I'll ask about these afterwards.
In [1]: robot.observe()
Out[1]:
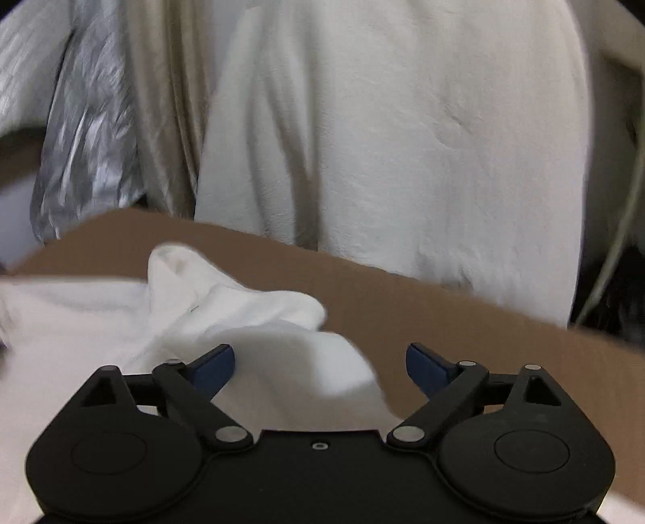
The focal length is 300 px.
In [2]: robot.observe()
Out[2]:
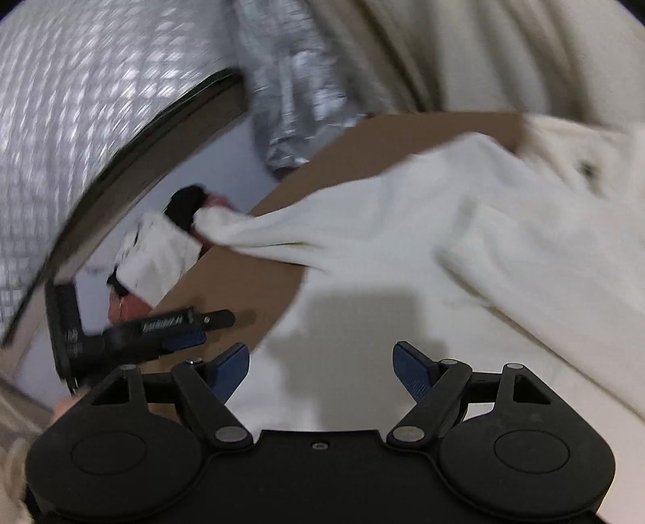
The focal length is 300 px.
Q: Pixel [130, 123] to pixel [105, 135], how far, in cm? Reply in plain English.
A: The distance separating pixel [130, 123] and pixel [105, 135] is roughly 7.3 cm.
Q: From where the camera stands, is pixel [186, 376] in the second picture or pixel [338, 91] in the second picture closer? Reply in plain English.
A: Of pixel [186, 376] in the second picture and pixel [338, 91] in the second picture, the one in front from the camera's view is pixel [186, 376] in the second picture.
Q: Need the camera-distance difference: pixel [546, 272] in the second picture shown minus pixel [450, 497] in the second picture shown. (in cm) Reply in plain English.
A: Relative to the camera, pixel [546, 272] in the second picture shown is deeper than pixel [450, 497] in the second picture shown by 13.5 cm.
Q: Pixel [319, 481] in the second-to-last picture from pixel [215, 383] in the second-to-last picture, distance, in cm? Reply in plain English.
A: The distance from pixel [319, 481] in the second-to-last picture to pixel [215, 383] in the second-to-last picture is 7.9 cm.
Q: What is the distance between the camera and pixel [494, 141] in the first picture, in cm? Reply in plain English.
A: In camera coordinates, pixel [494, 141] in the first picture has a depth of 28.8 cm.
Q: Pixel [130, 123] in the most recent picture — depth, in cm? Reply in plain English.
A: Relative to the camera, pixel [130, 123] in the most recent picture sits at a depth of 58.8 cm.
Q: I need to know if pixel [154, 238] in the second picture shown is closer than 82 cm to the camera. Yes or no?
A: yes
